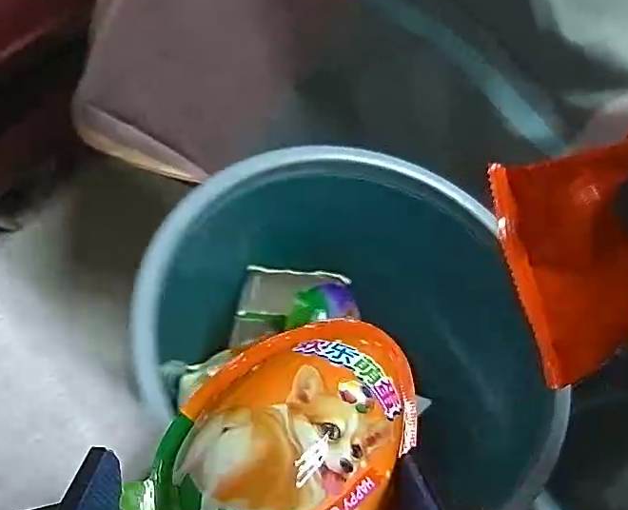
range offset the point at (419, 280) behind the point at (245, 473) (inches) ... 11.7
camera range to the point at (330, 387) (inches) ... 4.2
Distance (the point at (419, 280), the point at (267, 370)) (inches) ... 11.5
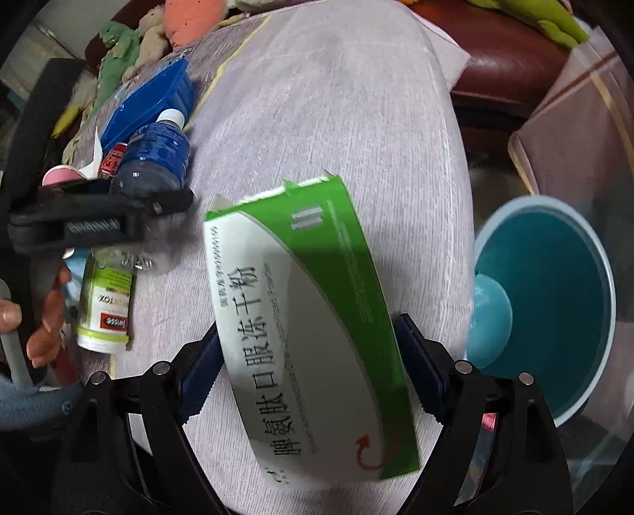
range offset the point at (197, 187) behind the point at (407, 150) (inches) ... 1.6
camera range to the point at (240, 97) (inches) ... 8.1
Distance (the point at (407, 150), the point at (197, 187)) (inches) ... 6.5
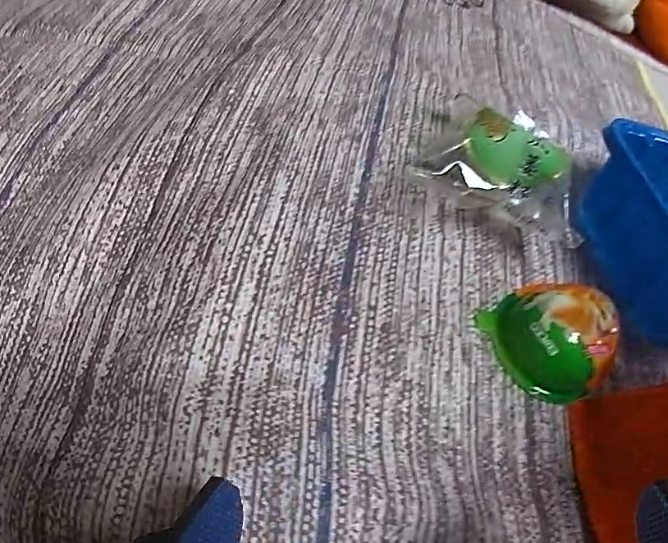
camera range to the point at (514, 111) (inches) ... 11.4
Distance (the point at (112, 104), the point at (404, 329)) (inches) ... 7.2
